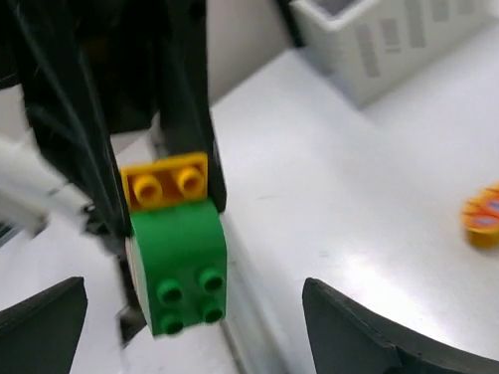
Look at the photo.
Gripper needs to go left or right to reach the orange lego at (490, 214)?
right
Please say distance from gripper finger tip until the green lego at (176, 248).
19 millimetres
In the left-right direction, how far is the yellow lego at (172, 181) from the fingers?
left by 8 millimetres
